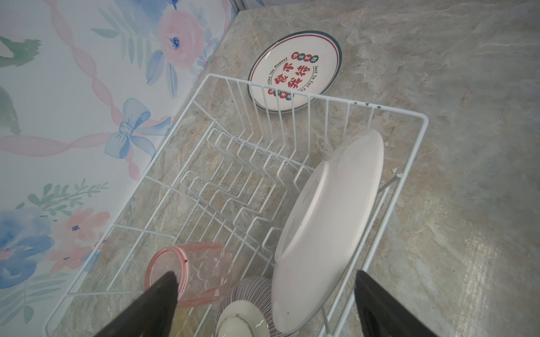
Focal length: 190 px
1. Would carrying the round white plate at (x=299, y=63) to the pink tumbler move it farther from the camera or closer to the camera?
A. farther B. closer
B
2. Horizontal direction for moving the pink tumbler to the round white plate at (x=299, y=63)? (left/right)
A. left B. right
B
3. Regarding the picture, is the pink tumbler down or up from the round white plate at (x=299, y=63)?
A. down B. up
A
